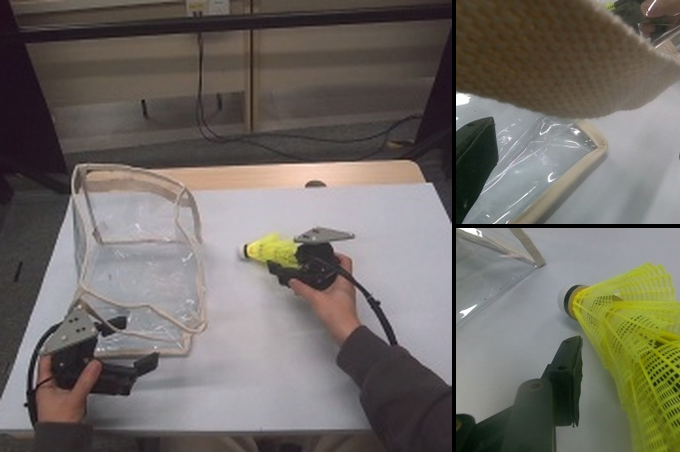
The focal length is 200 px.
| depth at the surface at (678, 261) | 18.1cm. |
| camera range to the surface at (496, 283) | 22.2cm. |
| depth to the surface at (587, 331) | 11.5cm. |
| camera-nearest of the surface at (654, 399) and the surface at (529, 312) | The surface at (654, 399). |
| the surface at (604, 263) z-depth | 20.5cm. |
